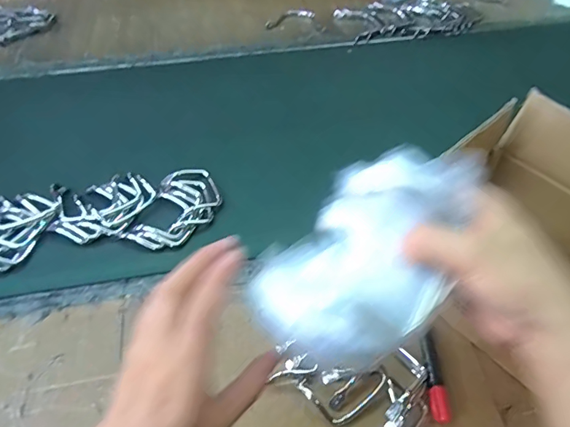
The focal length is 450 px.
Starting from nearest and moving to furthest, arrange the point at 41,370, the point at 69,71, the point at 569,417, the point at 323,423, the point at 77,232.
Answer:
the point at 569,417
the point at 323,423
the point at 41,370
the point at 77,232
the point at 69,71

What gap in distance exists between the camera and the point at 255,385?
0.991ft

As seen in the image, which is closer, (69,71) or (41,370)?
(41,370)

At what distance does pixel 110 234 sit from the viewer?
64.7cm

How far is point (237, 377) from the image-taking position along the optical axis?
1.012ft

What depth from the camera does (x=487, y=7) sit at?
1.006 metres

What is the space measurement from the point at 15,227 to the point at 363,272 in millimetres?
556

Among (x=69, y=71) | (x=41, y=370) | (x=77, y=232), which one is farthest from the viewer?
(x=69, y=71)

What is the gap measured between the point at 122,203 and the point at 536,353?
0.587m

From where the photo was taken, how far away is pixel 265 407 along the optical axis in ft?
1.634

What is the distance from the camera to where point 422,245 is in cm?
26.5

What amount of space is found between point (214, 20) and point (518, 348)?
1.003 meters

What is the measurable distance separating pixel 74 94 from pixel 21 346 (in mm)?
531

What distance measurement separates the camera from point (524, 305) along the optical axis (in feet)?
0.758

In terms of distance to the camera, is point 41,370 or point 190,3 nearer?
point 41,370

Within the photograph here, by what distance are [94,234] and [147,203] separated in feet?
0.268

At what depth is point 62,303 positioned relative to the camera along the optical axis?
1.933 ft

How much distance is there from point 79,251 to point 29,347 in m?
0.142

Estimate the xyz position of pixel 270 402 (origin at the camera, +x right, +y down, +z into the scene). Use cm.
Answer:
(-1.5, 21.0, 50.1)

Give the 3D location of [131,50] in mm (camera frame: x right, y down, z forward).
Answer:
(-322, -343, 964)

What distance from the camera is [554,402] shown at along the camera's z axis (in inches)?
9.35

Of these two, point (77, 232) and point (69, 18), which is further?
point (69, 18)

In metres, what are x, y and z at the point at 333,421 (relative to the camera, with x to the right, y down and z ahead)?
(0.053, 0.225, 0.485)
